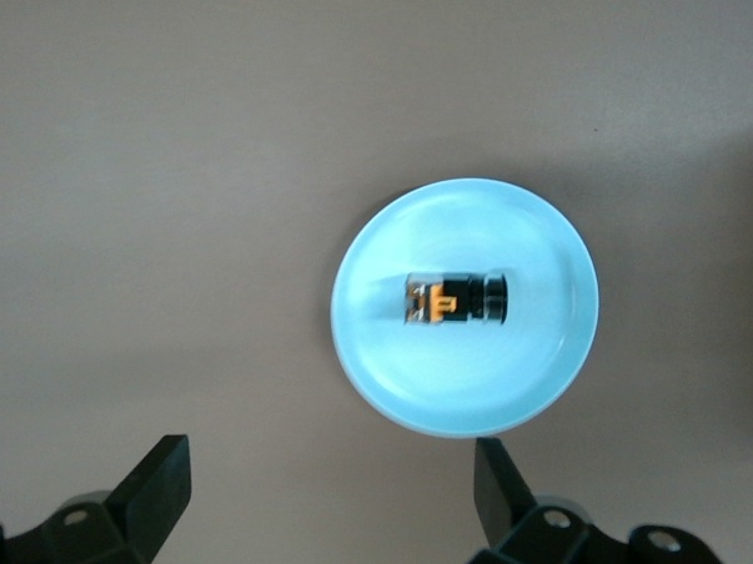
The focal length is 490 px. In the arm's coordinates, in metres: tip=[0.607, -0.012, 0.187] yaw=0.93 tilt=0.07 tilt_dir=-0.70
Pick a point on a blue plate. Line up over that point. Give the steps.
Blue plate: at (456, 378)
Spot straight below the gripper: (349, 328)
Gap right in the image: about 0.079 m
Gap up in the image: about -0.042 m
Image right, in the arm's axes = (cos(yaw), sin(yaw)) = (cos(0.93), sin(0.93)) = (0.598, 0.802)
Image up, in the arm's axes = (-sin(yaw), cos(yaw)) = (-0.802, 0.598)
Move = gap right * image right + gap up * image up = 0.079 * (0.598, 0.802) + (-0.042) * (-0.802, 0.598) = (0.081, 0.038) m
Goal = tip + move = (0.607, -0.012) + (0.081, 0.038) = (0.688, 0.026) m
Distance to move = sqrt(0.081^2 + 0.038^2) = 0.089 m
Lined up to begin with (within 0.02 m)? 0.089 >= 0.02, so no
